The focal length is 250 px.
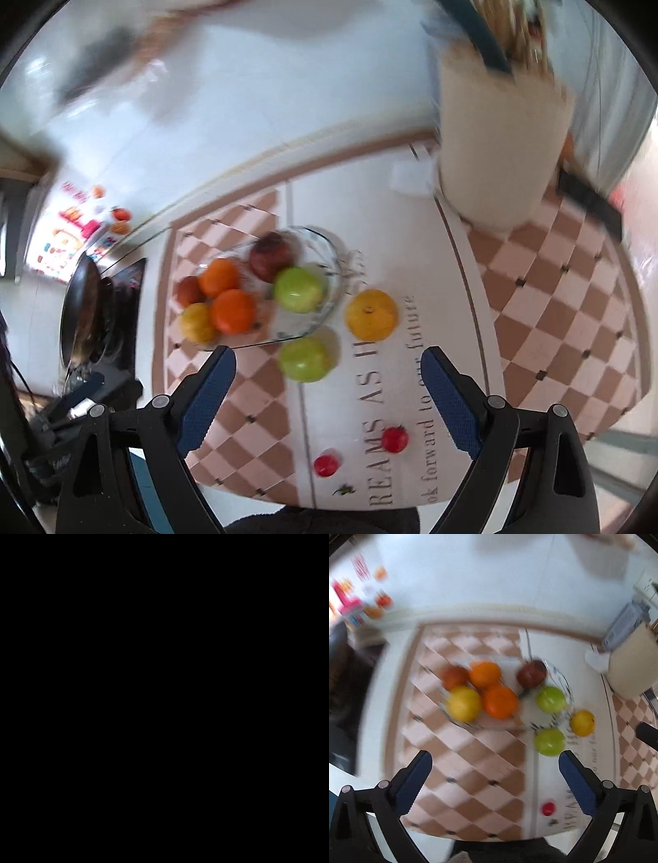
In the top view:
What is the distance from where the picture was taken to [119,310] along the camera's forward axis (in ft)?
1.54

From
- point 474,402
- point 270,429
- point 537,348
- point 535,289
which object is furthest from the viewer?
point 270,429

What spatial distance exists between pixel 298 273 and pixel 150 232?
1.660 feet

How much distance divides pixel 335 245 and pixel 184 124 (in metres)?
0.33

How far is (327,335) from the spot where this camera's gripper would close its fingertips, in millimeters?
190

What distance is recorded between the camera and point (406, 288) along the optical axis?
0.30 meters

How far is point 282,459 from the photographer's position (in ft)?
0.89

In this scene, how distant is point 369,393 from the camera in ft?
0.90

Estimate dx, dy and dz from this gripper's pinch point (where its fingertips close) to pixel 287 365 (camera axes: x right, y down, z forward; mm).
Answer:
(-45, 61, 141)

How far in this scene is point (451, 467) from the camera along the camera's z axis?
0.21 m

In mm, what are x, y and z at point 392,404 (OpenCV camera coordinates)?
(74, 145, 260)

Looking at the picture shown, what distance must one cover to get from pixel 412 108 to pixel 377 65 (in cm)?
10.6

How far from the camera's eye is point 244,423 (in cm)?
30.8

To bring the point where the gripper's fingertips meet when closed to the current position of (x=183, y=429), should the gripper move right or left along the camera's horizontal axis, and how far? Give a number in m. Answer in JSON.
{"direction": "left", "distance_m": 0.047}

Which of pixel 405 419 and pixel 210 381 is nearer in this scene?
pixel 210 381

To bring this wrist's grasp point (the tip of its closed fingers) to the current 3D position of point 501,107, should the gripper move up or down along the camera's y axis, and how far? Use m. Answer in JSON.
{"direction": "up", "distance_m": 0.177}

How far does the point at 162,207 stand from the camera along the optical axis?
0.49m

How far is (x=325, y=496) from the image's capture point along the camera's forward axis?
23.7cm

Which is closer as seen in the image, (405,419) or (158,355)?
(405,419)

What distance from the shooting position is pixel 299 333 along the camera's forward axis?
11.78 inches

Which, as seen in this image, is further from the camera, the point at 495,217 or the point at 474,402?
the point at 495,217

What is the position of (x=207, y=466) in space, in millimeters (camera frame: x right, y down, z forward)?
(-197, 310, 298)

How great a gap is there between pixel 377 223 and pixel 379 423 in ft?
0.86

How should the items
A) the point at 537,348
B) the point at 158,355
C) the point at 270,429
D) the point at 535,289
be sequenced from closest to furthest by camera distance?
the point at 537,348 → the point at 535,289 → the point at 270,429 → the point at 158,355

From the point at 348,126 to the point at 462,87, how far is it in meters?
0.26

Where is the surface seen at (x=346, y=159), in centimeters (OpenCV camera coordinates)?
(3.3, -21.0, 40.9)

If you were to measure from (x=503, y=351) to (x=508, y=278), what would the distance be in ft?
0.29
